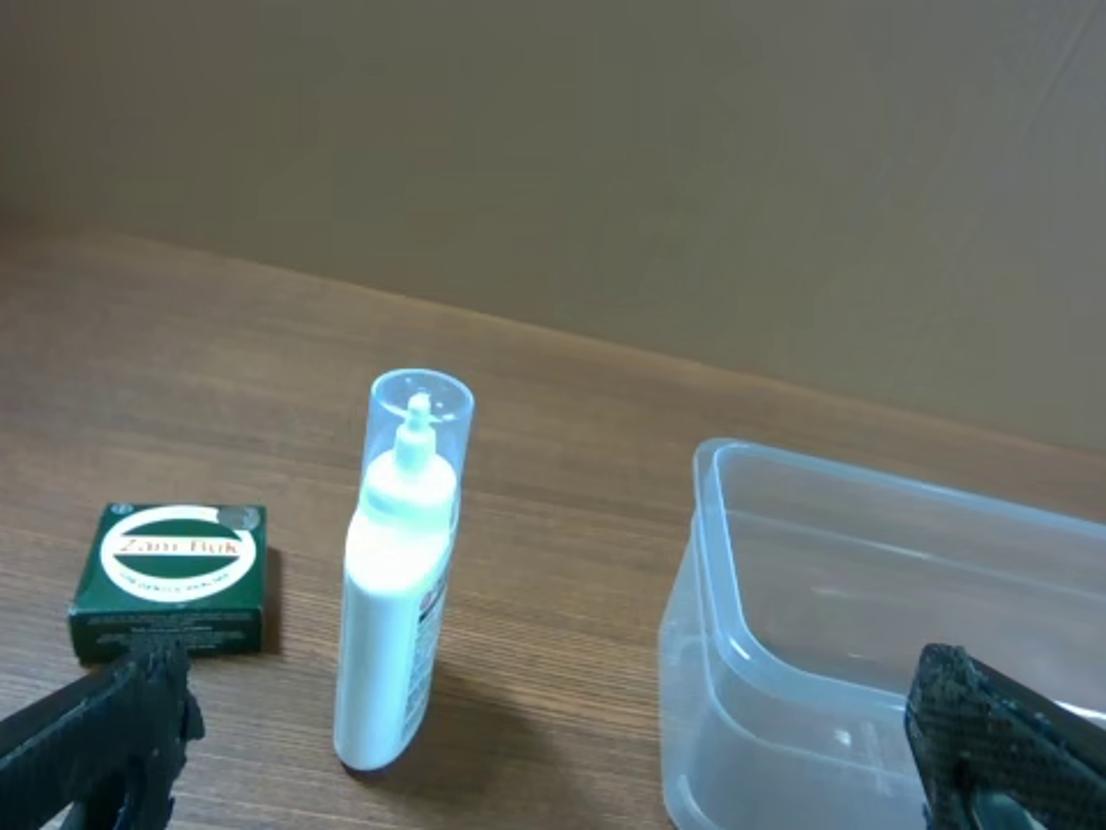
Should a centred tool travel towards or away from the left side of the frame to grab the green box at pixel (173,584)? Format: JSON
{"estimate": "towards"}

After a vertical flip (top swapped with bottom), which half of the image would the part of the green box at pixel (173,584) be in, left or right? Format: JSON
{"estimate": "left"}

